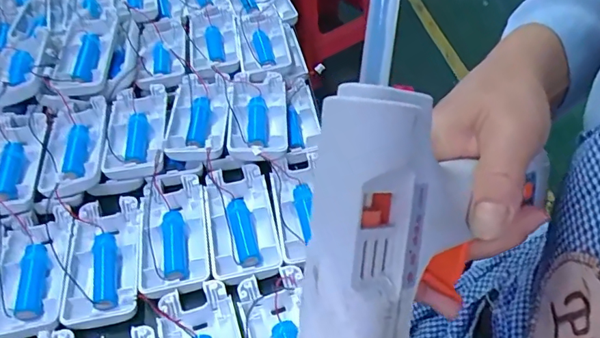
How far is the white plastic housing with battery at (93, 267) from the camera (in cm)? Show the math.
Edges: (95, 201), (93, 328)
Real size ≈ 8.4 cm
Size in the image = √((95 − 93)² + (328 − 201)²) = 127 px
Focal length ≈ 490 px
Depth = focal length × real size ÷ size in the image = 490 × 8.4 ÷ 127 = 32.4 cm
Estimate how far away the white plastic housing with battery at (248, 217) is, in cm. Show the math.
Edges: (219, 169), (237, 284)
Real size ≈ 8.1 cm
Size in the image = √((237 − 219)² + (284 − 169)²) = 116 px
Depth = focal length × real size ÷ size in the image = 490 × 8.1 ÷ 116 = 34.2 cm
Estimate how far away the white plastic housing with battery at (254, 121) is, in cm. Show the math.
Edges: (246, 73), (246, 161)
Real size ≈ 7.0 cm
Size in the image = 161 − 73 = 88 px
Depth = focal length × real size ÷ size in the image = 490 × 7.0 ÷ 88 = 39.0 cm
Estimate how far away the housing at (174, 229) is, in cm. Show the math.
Edges: (183, 174), (183, 293)
Real size ≈ 8.1 cm
Size in the image = 293 − 174 = 119 px
Depth = focal length × real size ÷ size in the image = 490 × 8.1 ÷ 119 = 33.4 cm
